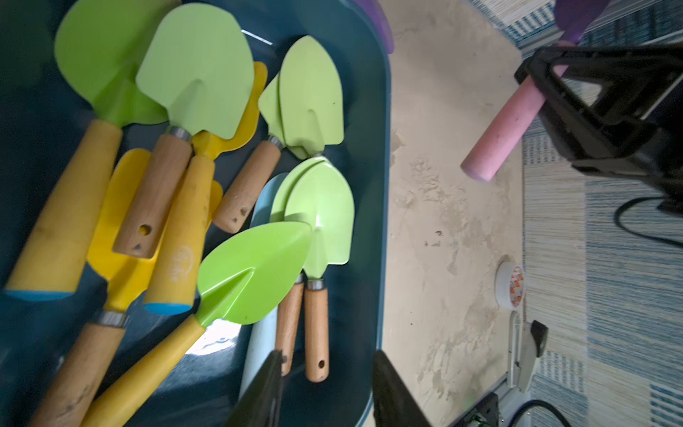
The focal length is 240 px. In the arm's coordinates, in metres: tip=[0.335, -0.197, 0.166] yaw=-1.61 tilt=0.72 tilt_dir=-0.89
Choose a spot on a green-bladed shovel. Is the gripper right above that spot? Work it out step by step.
Green-bladed shovel: pixel (255, 269)
Where the gripper would land: (246, 268)
Gap right in the image ≈ 0.007 m
Gap up in the image ≈ -0.002 m
Image right, in the arm's axes = (cos(yaw), sin(yaw)) = (cos(-1.61), sin(-1.61)) = (-0.039, -0.999)
Image up, in the arm's axes = (-sin(yaw), cos(yaw)) = (0.999, -0.039)
Move = gap right × image right + gap up × image up = 0.007 × (-0.039, -0.999) + (-0.002) × (0.999, -0.039) = (-0.002, -0.007) m
New position = tip + move = (0.335, -0.197) + (-0.002, -0.007) = (0.333, -0.204) m
Length of the move = √((-0.002)² + (-0.007)²) = 0.007 m
Lined up (within 0.02 m)? 0.007 < 0.02, so yes
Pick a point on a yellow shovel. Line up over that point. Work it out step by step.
Yellow shovel: pixel (105, 238)
Where the gripper would land: (246, 268)
Gap right in the image ≈ -0.090 m
Gap up in the image ≈ 0.030 m
Image right, in the arm's axes = (cos(yaw), sin(yaw)) = (cos(-1.61), sin(-1.61)) = (-0.039, -0.999)
Image up, in the arm's axes = (-sin(yaw), cos(yaw)) = (0.999, -0.039)
Move = gap right × image right + gap up × image up = -0.090 × (-0.039, -0.999) + 0.030 × (0.999, -0.039) = (0.033, 0.089) m
New position = tip + move = (0.335, -0.197) + (0.033, 0.089) = (0.368, -0.108) m
Length of the move = √(0.033² + 0.089²) = 0.095 m
Lined up already (within 0.02 m)? 0.095 ≥ 0.02, so no
